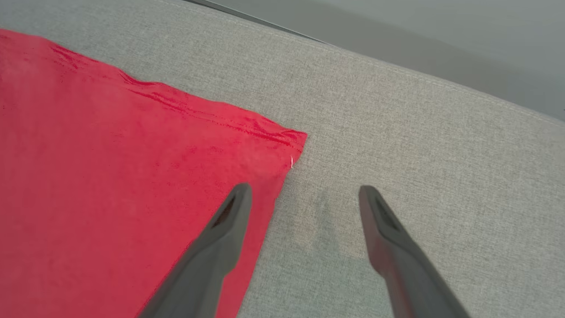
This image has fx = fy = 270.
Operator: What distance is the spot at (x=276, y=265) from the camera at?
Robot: I'd say 20.7 centimeters.
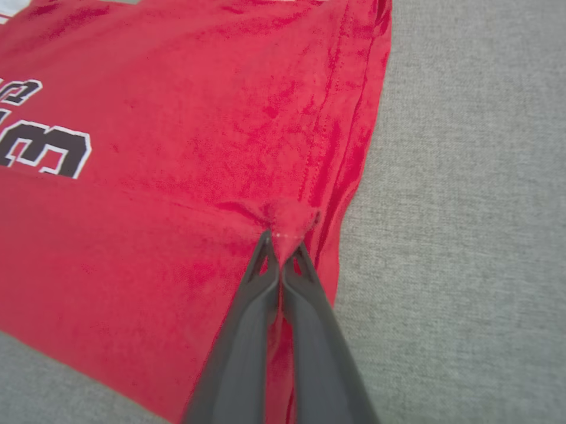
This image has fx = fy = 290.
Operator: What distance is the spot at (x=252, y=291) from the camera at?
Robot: I'd say 7.5 centimeters.
